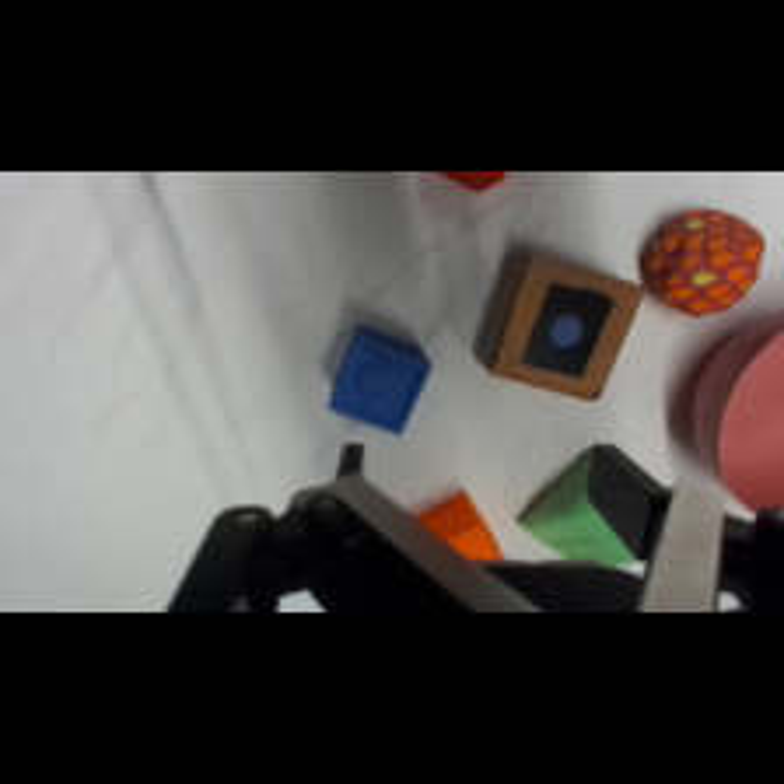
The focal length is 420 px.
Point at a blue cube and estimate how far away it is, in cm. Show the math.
Location: (379, 383)
Endpoints: (366, 420), (396, 342)
Size in pixels = sqrt((396 - 366)**2 + (420 - 342)**2) = 84 px
True size ~ 5.9 cm
Distance = focal length * true size / size in pixels = 420 * 5.9 / 84 = 29.5 cm
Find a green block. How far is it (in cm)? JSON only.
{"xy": [565, 519], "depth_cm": 34.4}
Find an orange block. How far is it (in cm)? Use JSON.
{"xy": [460, 523], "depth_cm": 34.0}
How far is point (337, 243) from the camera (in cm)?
31.0
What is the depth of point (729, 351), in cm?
31.4
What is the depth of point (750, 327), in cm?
31.7
